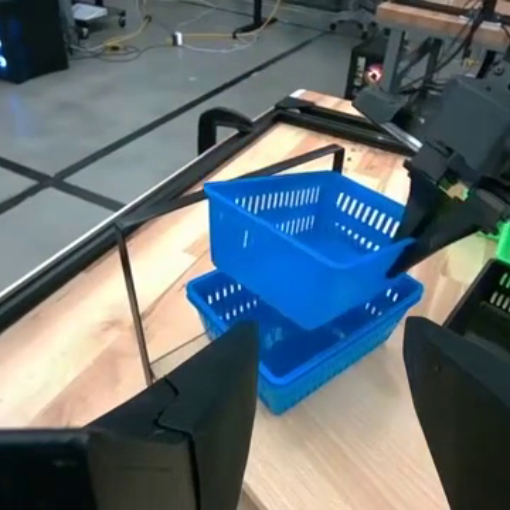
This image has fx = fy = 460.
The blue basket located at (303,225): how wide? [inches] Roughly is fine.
About 5 inches.

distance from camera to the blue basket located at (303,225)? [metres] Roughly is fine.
About 0.39 metres.

